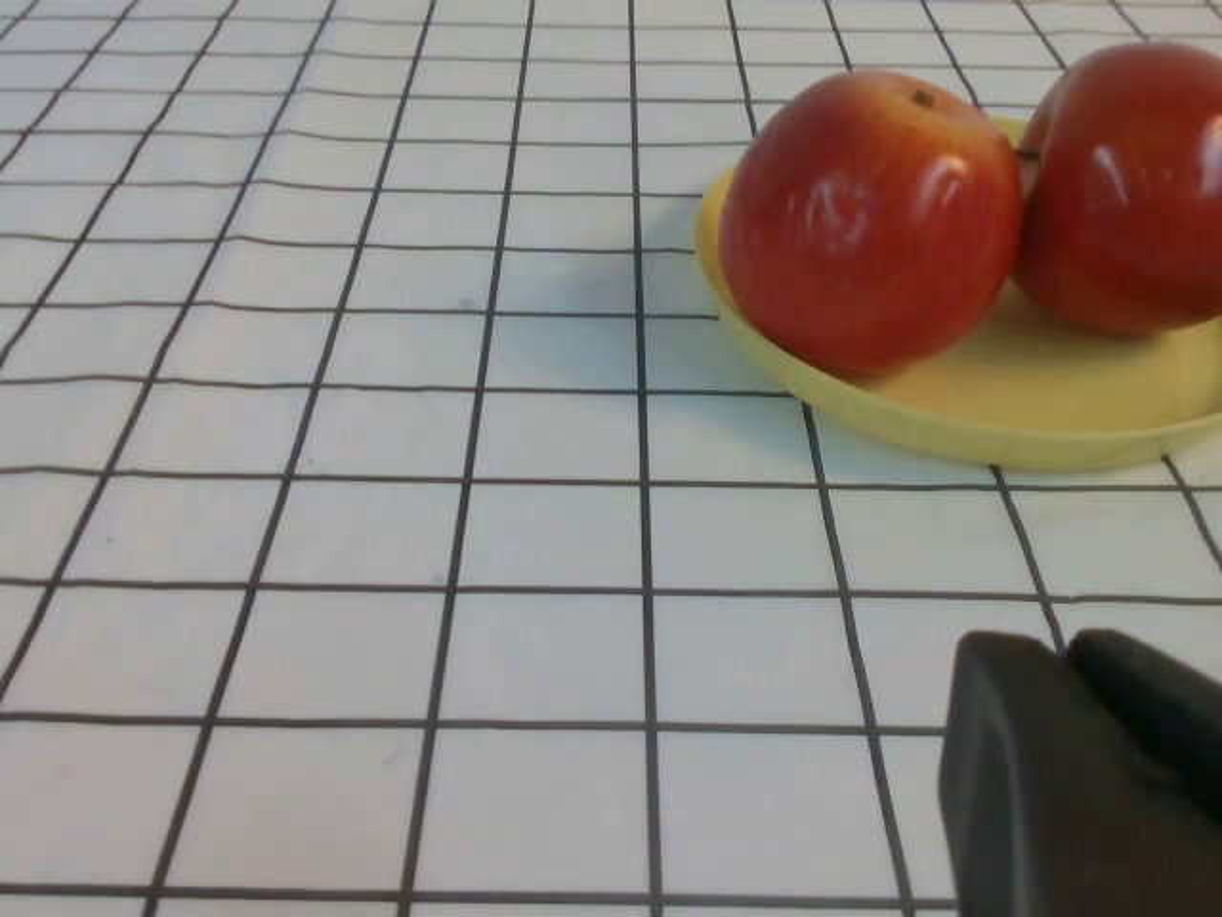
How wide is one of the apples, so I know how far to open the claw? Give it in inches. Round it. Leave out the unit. 3
